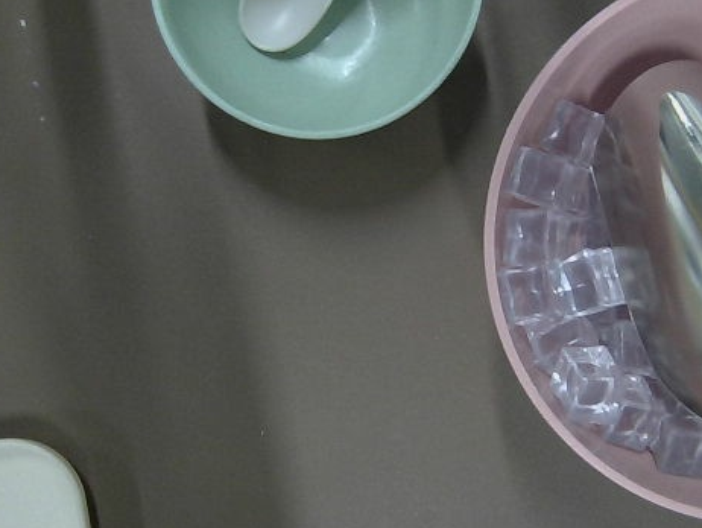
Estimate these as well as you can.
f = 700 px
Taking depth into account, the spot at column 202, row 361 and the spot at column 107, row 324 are 49 mm apart.
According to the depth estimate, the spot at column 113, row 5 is 350 mm from the camera.
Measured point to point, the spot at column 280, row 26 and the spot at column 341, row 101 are 44 mm apart.
